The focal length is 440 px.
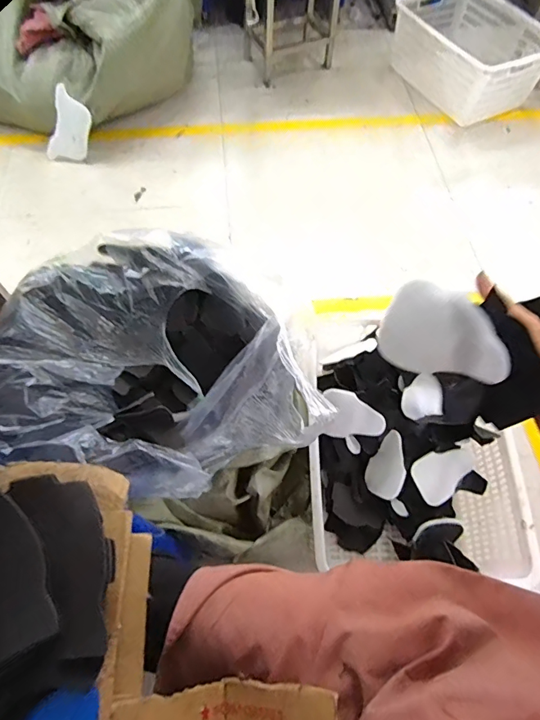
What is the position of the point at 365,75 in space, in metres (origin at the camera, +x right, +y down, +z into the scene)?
(0.401, -1.193, 1.843)

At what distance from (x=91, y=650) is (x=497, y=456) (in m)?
0.844

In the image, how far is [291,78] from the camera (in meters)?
1.826

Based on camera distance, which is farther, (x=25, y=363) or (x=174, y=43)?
(x=174, y=43)

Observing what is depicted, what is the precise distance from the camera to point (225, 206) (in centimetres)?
145.8

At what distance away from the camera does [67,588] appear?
33.5 cm

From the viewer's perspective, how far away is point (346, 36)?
1.947m

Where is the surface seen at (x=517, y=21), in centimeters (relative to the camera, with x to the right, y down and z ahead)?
(92.0, -126.1, 163.8)

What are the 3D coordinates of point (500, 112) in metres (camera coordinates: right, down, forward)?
(0.942, -1.011, 1.797)

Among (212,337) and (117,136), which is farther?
(117,136)

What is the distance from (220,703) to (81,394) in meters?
0.487

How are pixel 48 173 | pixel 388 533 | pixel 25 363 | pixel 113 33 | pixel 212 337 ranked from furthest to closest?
pixel 48 173 → pixel 113 33 → pixel 388 533 → pixel 212 337 → pixel 25 363

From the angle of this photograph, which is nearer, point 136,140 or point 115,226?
point 115,226

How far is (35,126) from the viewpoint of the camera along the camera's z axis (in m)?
1.590

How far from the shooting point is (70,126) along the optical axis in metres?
1.491

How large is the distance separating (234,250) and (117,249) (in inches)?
25.88

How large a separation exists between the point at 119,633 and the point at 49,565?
0.084 metres

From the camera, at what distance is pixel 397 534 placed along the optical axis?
3.234ft

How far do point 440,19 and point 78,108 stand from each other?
4.863 feet

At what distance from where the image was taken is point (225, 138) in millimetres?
1617

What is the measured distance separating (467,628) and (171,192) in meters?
1.472

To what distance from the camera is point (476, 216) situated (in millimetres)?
1469

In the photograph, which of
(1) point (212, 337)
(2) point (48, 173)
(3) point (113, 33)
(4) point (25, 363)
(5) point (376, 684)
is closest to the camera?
(5) point (376, 684)
